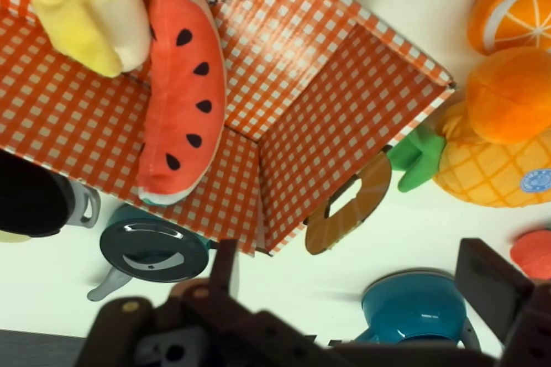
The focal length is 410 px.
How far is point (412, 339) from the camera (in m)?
0.468
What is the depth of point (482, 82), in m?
0.242
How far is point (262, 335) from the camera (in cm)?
9.0
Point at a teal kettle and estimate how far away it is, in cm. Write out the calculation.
Position in the image: (418, 307)
Edge pixels: (361, 302), (466, 310)
Size in the image = sqrt((466 - 361)**2 + (310 - 302)**2) = 105 px
Physical size ~ 12.2 cm
Depth = focal length * physical size / size in the image = 410 * 12.2 / 105 = 47.6 cm
